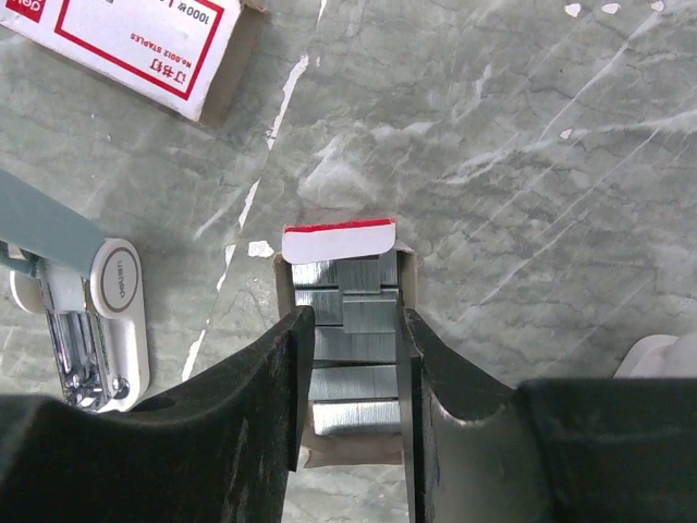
The distance from the camera to the point at x=150, y=307 minus the distance to the point at x=583, y=156 comes out to 1.1 in.
In this image, the depth of the point at x=71, y=476 is roughly 1.5 in.
In this image, the depth of the point at x=555, y=108 is roughly 5.6 in.
Along the camera's viewing axis, the point at x=526, y=254 is 6.1 in out.
Relative to the camera, the point at x=404, y=65 sits at a depth of 5.6 in.
In this image, the depth of the point at x=564, y=319 is roughly 6.2 in.
